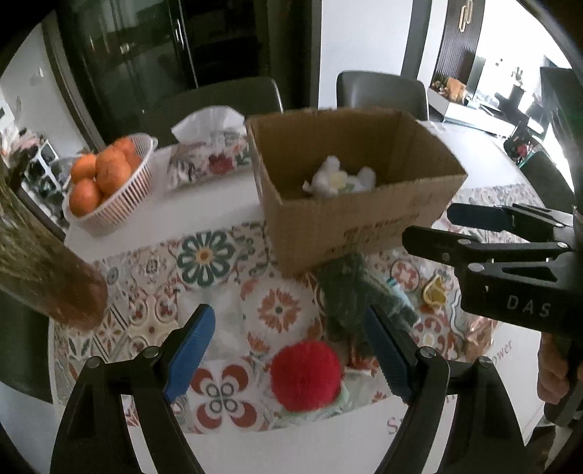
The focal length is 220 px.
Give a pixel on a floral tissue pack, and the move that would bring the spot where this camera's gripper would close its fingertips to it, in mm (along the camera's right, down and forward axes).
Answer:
(207, 156), offset (-146, -199, 231)

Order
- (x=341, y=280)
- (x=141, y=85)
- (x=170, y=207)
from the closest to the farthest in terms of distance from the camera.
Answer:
(x=341, y=280) → (x=170, y=207) → (x=141, y=85)

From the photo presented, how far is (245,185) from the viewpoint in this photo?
1.282 feet

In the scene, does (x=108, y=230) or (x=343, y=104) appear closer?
(x=108, y=230)

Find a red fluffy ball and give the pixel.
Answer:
(306, 371)

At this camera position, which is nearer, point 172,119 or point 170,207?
point 170,207

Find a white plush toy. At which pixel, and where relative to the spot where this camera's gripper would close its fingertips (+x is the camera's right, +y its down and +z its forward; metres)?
(336, 179), offset (0.068, -0.131, 0.170)

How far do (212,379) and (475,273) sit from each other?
11.21 inches

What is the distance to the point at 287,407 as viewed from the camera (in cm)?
18.3

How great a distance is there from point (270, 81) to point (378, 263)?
484 mm

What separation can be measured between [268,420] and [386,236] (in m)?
0.27

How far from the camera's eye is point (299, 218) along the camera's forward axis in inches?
7.16

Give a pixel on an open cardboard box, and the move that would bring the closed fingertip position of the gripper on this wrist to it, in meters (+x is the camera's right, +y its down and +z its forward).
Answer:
(364, 226), offset (0.079, -0.057, 0.094)

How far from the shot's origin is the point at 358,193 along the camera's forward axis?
171 mm

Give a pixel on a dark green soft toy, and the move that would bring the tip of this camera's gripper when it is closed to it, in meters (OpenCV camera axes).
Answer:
(346,298), offset (0.066, 0.023, 0.114)

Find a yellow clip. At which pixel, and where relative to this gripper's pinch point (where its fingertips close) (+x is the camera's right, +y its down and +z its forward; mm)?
[433, 291], offset (203, 27, 132)

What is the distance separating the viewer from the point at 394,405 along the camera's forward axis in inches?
8.23

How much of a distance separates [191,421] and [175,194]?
389 mm

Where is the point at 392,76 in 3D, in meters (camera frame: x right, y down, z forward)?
(0.335, -0.554, 0.510)

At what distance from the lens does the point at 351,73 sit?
0.48 metres

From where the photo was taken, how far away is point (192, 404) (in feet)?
0.71

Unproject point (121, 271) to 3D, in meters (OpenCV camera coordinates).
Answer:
(-0.290, 0.041, 0.309)

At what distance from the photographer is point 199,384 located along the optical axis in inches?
9.05
